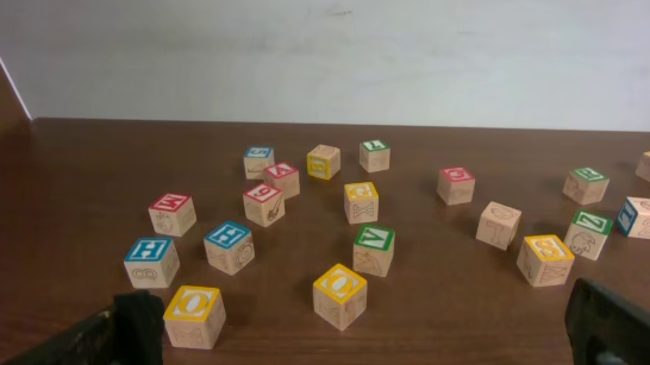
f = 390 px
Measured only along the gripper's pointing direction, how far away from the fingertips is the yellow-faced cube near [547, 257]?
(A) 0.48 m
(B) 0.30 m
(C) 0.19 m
(C) 0.19 m

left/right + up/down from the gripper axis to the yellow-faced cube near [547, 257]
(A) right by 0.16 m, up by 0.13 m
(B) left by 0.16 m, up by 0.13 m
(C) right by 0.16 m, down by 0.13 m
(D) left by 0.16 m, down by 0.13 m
(C) right by 0.16 m, down by 0.13 m

